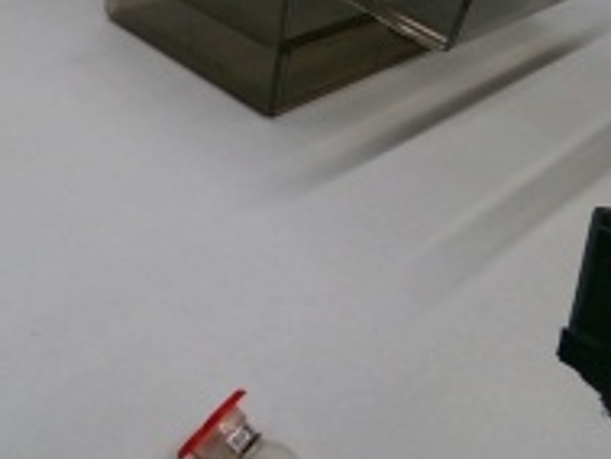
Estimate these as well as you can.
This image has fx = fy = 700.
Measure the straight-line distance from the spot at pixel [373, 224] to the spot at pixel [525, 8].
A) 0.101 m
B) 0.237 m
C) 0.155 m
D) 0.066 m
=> A)
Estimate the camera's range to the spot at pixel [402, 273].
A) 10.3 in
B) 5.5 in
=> A)
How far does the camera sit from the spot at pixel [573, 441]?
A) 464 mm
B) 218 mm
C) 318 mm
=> B)
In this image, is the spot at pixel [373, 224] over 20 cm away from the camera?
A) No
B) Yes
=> B)
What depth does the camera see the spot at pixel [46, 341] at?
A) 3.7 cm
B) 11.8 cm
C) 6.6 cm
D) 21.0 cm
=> D)
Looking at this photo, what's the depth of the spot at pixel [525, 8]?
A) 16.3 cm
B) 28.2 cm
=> B)
